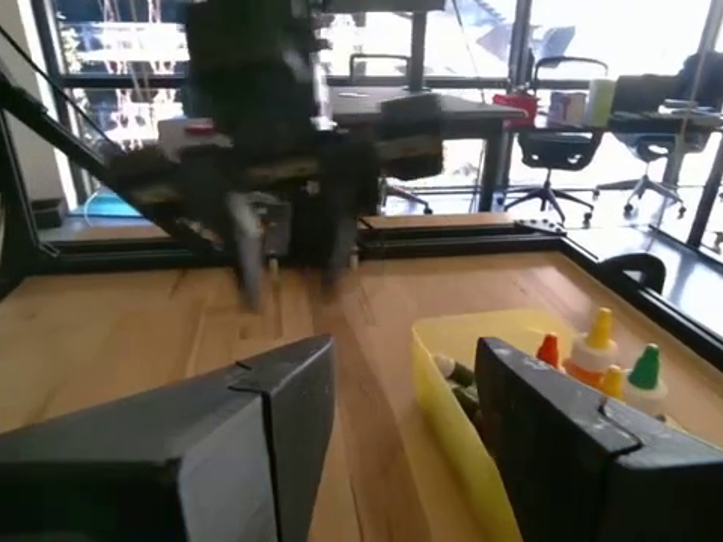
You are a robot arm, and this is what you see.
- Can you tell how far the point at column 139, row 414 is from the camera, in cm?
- 5.5 cm
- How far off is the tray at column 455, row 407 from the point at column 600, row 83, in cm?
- 239.0 cm
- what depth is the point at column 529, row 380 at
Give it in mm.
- 80 mm
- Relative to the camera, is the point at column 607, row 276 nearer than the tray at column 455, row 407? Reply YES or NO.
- NO
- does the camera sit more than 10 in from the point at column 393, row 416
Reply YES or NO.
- YES
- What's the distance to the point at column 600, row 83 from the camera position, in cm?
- 223.7 cm
